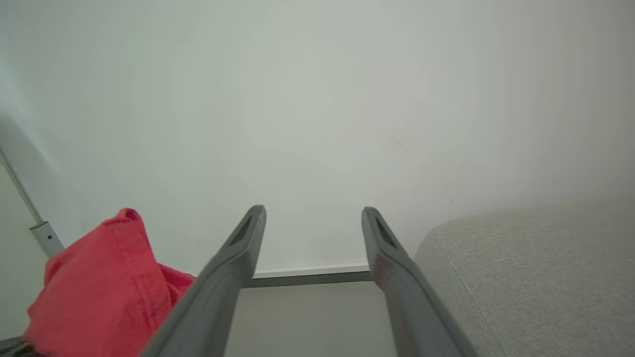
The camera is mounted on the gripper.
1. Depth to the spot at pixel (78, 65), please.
It's roughly 59.6 centimetres from the lens.
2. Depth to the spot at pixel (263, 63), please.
It's roughly 55.6 centimetres from the lens.
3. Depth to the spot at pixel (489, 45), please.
It's roughly 49.3 centimetres from the lens.
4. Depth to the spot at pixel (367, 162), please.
It's roughly 62.6 centimetres from the lens.
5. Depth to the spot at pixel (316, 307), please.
It's roughly 72.3 centimetres from the lens.
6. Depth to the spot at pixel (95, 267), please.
It's roughly 17.4 centimetres from the lens.
